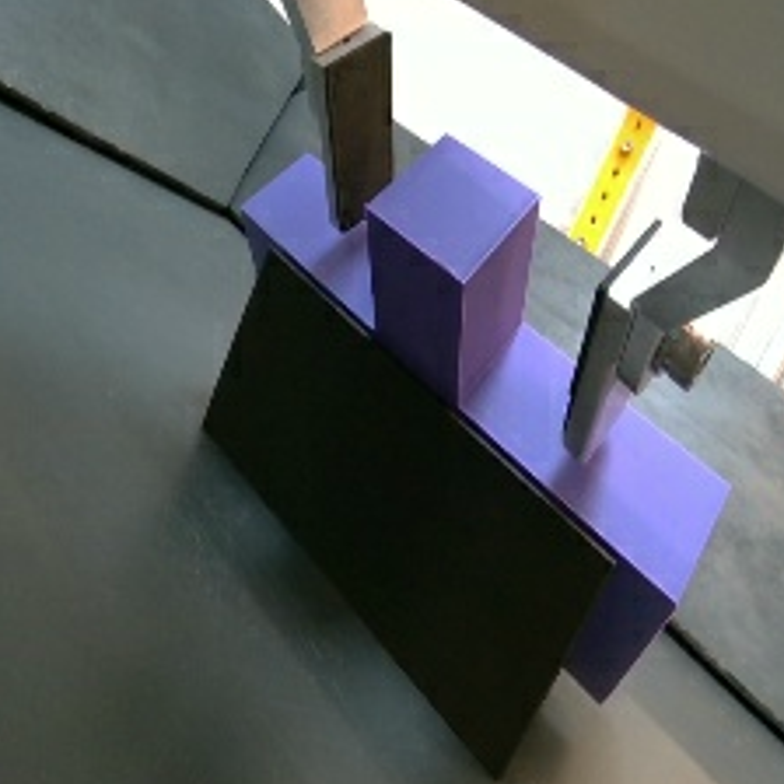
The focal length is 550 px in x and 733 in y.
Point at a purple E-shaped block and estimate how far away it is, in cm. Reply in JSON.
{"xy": [453, 243], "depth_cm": 12.3}
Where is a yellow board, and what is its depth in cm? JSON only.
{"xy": [593, 225], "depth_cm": 53.3}
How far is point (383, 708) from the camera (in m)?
0.126
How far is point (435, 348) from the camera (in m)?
0.137
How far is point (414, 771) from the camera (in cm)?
11.6
